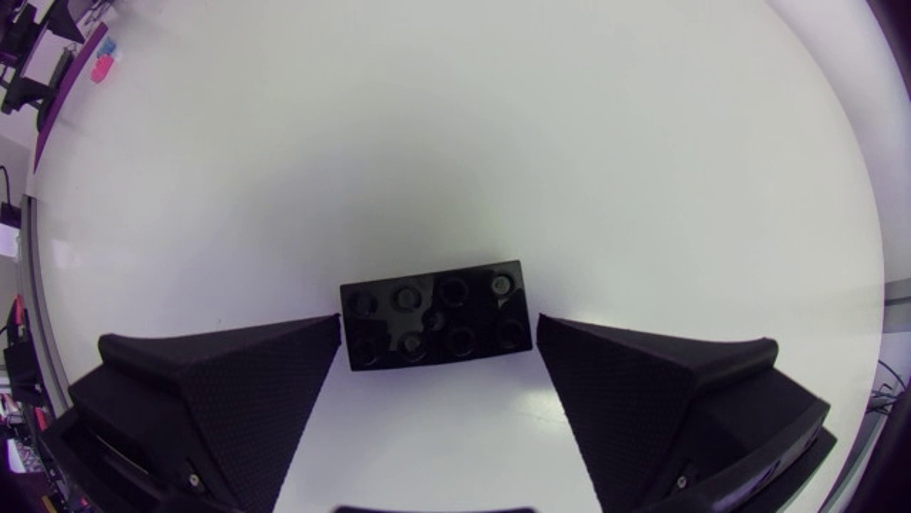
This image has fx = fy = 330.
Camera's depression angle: 83 degrees
